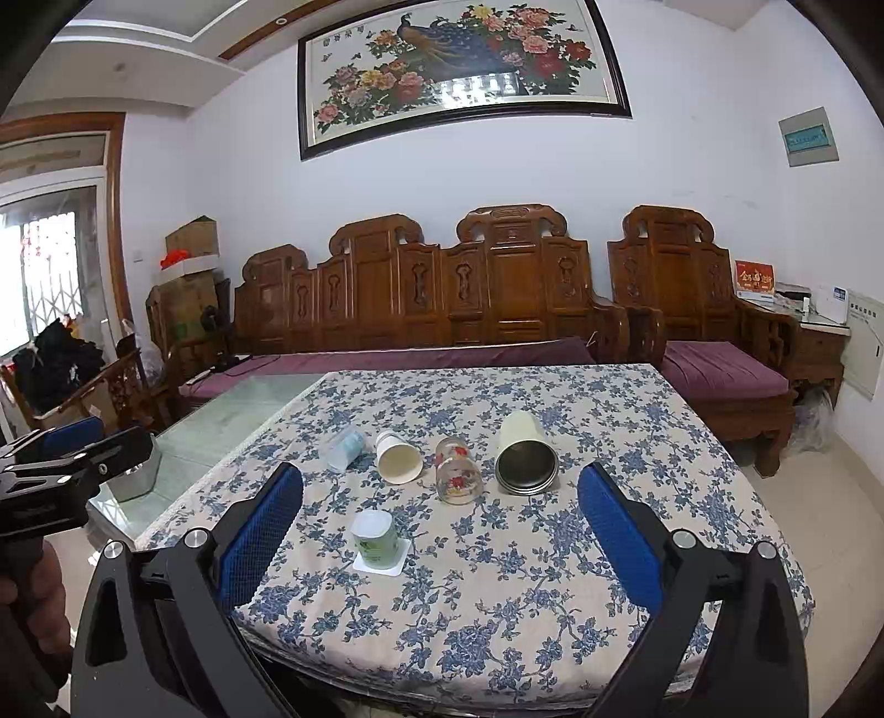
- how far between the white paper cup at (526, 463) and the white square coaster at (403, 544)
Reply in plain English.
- Between the white paper cup at (526, 463) and the white square coaster at (403, 544), the distance is 21.4 cm.
